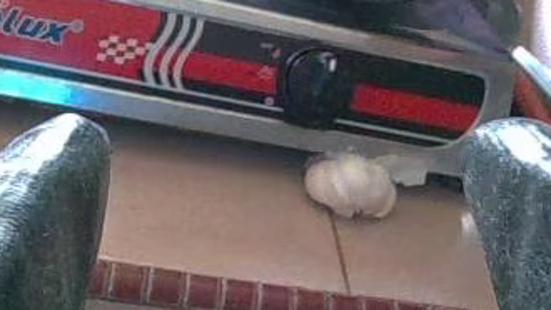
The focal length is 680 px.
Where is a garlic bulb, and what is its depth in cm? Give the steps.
Location: (351, 184)
Endpoints: (304, 185), (394, 185)
Apparent span = 394 - 304 = 90 px
Actual span ≈ 5.4 cm
Distance from the camera = focal length × actual span / apparent span = 680 × 5.4 / 90 = 40.8 cm
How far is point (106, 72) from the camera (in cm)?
39.3
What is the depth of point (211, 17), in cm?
40.5
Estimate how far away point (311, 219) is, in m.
0.40
